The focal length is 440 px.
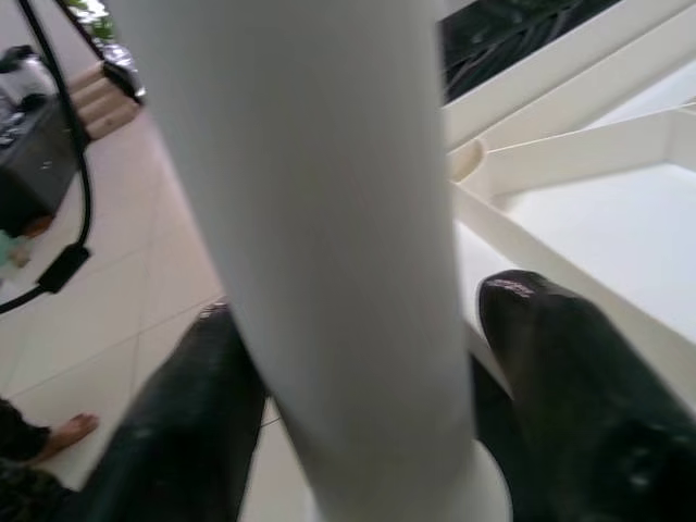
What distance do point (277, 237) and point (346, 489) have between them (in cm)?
4.9

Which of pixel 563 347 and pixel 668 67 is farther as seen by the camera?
pixel 668 67

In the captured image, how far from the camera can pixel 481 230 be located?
0.207 metres

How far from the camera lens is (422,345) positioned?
0.209 feet

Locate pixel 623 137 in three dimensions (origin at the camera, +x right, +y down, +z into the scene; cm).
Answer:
(14.0, -6.0, 22.3)

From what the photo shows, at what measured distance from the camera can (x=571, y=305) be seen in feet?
0.234

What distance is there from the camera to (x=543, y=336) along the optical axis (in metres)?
0.069

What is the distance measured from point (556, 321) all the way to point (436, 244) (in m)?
0.026

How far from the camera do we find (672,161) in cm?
21.2

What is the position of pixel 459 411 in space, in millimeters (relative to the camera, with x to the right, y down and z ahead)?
(19, 27, 76)

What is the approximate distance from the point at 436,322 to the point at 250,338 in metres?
0.028

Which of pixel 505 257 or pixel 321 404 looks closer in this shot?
pixel 321 404

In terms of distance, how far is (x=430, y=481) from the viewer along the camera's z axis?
3.03 inches

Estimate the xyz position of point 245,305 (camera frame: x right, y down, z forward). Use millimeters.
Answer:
(-15, 7, 61)

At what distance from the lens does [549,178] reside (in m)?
0.236

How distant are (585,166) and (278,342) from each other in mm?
223

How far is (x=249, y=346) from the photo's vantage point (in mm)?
68

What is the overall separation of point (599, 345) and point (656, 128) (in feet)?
0.672

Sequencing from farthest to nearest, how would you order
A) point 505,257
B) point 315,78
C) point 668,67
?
1. point 668,67
2. point 505,257
3. point 315,78

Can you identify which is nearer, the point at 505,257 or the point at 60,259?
the point at 505,257

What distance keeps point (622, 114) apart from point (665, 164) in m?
0.055

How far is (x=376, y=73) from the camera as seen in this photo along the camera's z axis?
0.185 feet

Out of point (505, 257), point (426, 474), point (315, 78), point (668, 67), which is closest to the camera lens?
point (315, 78)
